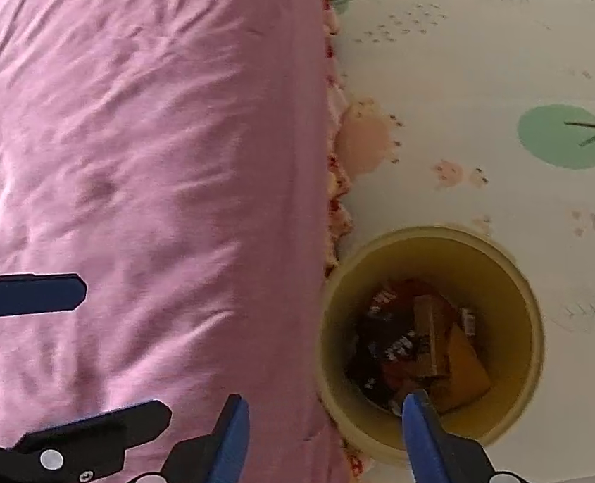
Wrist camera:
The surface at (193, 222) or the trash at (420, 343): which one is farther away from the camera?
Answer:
The trash at (420, 343)
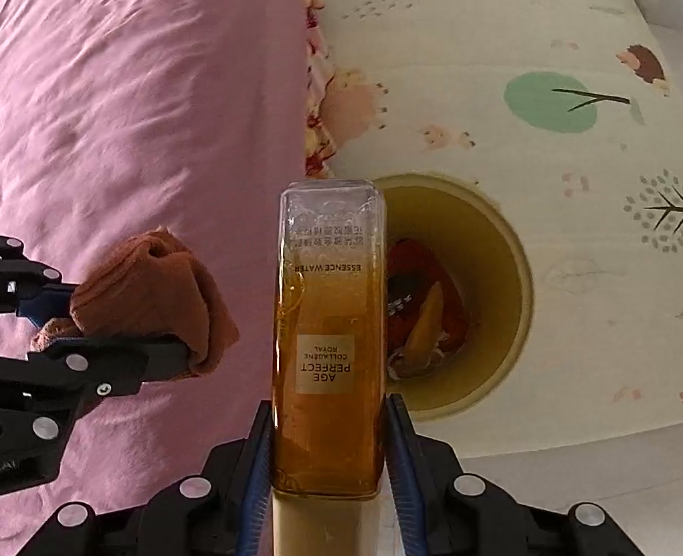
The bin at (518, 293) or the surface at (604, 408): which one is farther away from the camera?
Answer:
The surface at (604, 408)
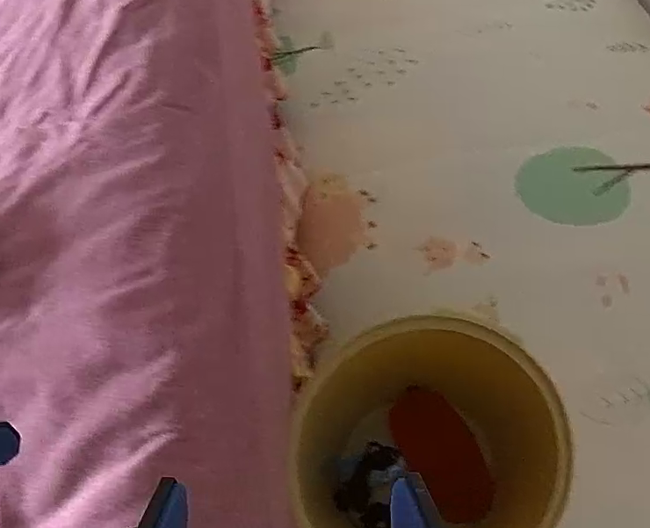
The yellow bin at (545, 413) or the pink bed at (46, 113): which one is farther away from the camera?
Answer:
The yellow bin
